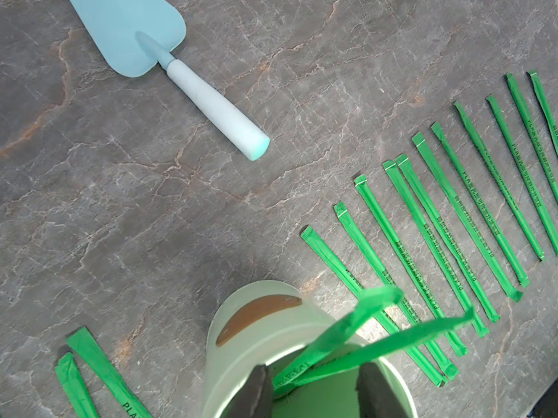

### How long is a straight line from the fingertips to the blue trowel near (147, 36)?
about 28.2 centimeters

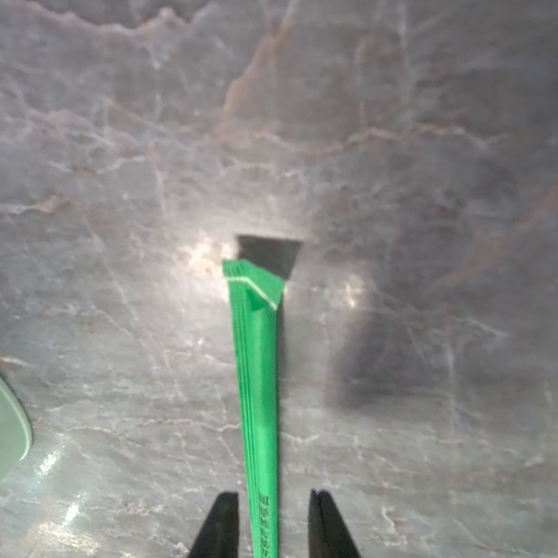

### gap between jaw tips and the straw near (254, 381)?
about 3.1 centimeters

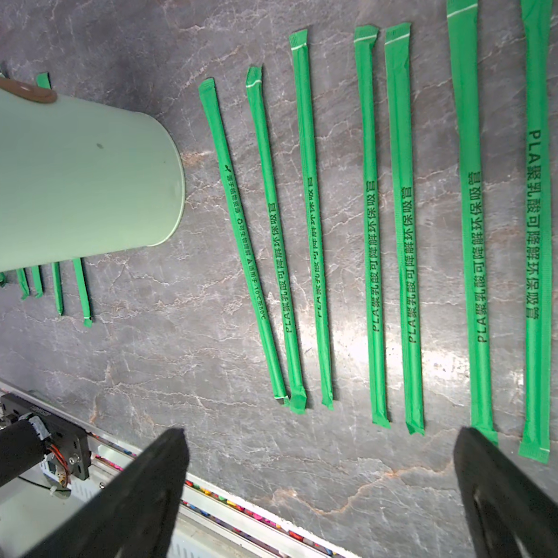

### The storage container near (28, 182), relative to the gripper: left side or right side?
left

